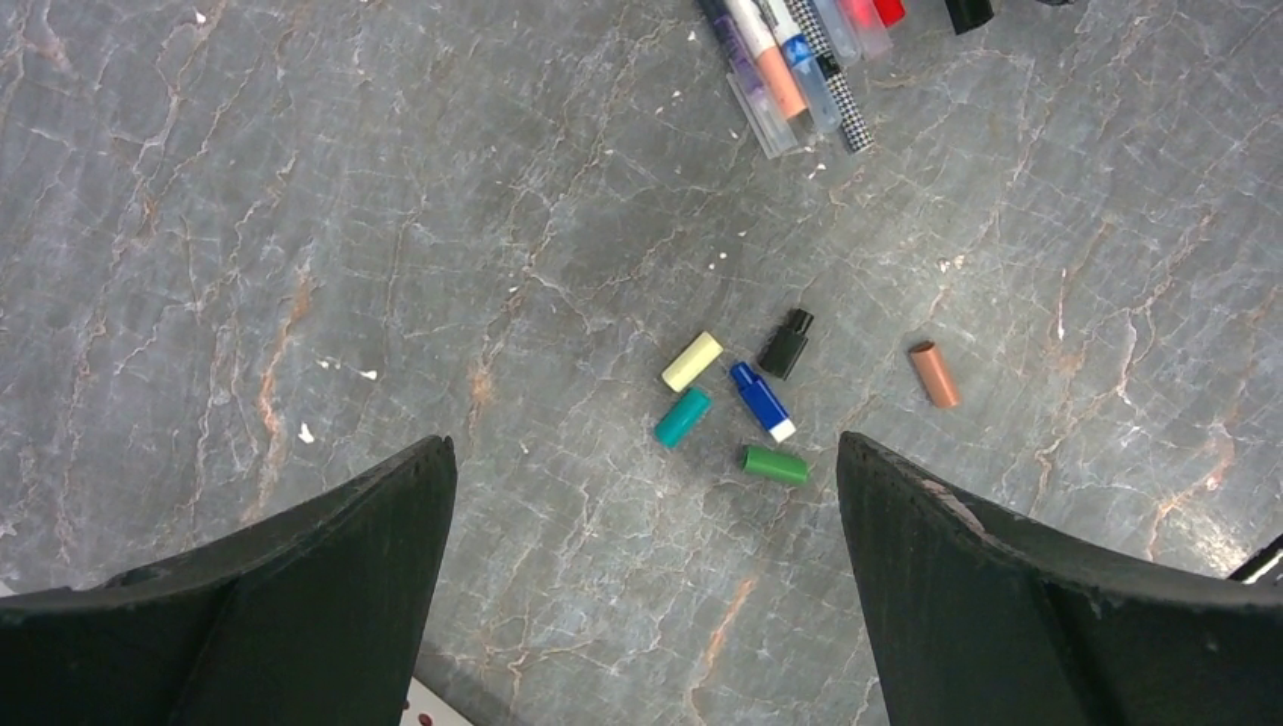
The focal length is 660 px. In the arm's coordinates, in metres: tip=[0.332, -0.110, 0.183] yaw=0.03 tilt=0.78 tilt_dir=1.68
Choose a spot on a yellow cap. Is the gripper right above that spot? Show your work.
Yellow cap: at (701, 351)
Going straight down, the gripper lands at: (674, 368)
Error right in the image ≈ 0.013 m
Error up in the image ≈ 0.008 m
Image right, in the arm's axes = (cos(yaw), sin(yaw)) = (cos(0.03), sin(0.03)) = (1.000, 0.030)
Image up, in the arm's axes = (-sin(yaw), cos(yaw)) = (-0.030, 1.000)
Move = error right · image right + error up · image up = 0.013 · (1.000, 0.030) + 0.008 · (-0.030, 1.000) = (0.013, 0.008) m
Goal = tip + move = (0.332, -0.110) + (0.013, 0.008) = (0.345, -0.102) m
Length of the move = √(0.013² + 0.008²) = 0.015 m
Lined up (within 0.02 m)? 0.015 < 0.02, so yes
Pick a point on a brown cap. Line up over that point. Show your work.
Brown cap: at (928, 362)
Going straight down, the gripper lands at: (674, 368)
Error right in the image ≈ 0.118 m
Error up in the image ≈ 0.002 m
Image right, in the arm's axes = (cos(yaw), sin(yaw)) = (cos(0.03), sin(0.03)) = (1.000, 0.030)
Image up, in the arm's axes = (-sin(yaw), cos(yaw)) = (-0.030, 1.000)
Move = error right · image right + error up · image up = 0.118 · (1.000, 0.030) + 0.002 · (-0.030, 1.000) = (0.118, 0.006) m
Goal = tip + move = (0.332, -0.110) + (0.118, 0.006) = (0.450, -0.104) m
Length of the move = √(0.118² + 0.006²) = 0.118 m
Lined up already (within 0.02 m)? 0.118 ≥ 0.02, so no
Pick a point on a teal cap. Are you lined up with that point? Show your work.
Teal cap: at (692, 404)
Going straight down, the gripper lands at: (674, 368)
Error right in the image ≈ 0.008 m
Error up in the image ≈ -0.018 m
Image right, in the arm's axes = (cos(yaw), sin(yaw)) = (cos(0.03), sin(0.03)) = (1.000, 0.030)
Image up, in the arm's axes = (-sin(yaw), cos(yaw)) = (-0.030, 1.000)
Move = error right · image right + error up · image up = 0.008 · (1.000, 0.030) + (-0.018) · (-0.030, 1.000) = (0.009, -0.018) m
Goal = tip + move = (0.332, -0.110) + (0.009, -0.018) = (0.341, -0.128) m
Length of the move = √(0.009² + (-0.018)²) = 0.02012 m
Lined up (within 0.02 m)? 0.02012 ≥ 0.02, so no
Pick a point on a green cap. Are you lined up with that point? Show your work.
Green cap: at (767, 462)
Going straight down, the gripper lands at: (674, 368)
Error right in the image ≈ 0.045 m
Error up in the image ≈ -0.045 m
Image right, in the arm's axes = (cos(yaw), sin(yaw)) = (cos(0.03), sin(0.03)) = (1.000, 0.030)
Image up, in the arm's axes = (-sin(yaw), cos(yaw)) = (-0.030, 1.000)
Move = error right · image right + error up · image up = 0.045 · (1.000, 0.030) + (-0.045) · (-0.030, 1.000) = (0.046, -0.044) m
Goal = tip + move = (0.332, -0.110) + (0.046, -0.044) = (0.378, -0.154) m
Length of the move = √(0.046² + (-0.044)²) = 0.064 m
Lined up (within 0.02 m)? 0.064 ≥ 0.02, so no
